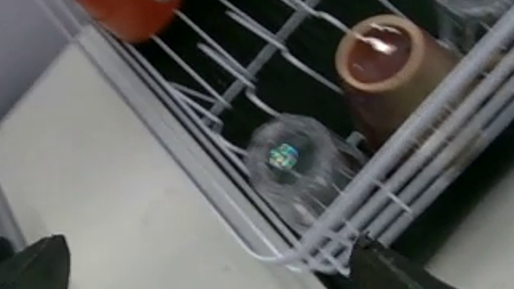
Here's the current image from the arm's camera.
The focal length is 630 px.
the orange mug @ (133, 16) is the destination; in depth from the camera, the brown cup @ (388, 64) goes farther
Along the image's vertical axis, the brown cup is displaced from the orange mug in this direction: down.
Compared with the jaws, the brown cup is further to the right in the image.
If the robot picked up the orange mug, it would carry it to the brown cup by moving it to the right in the frame.
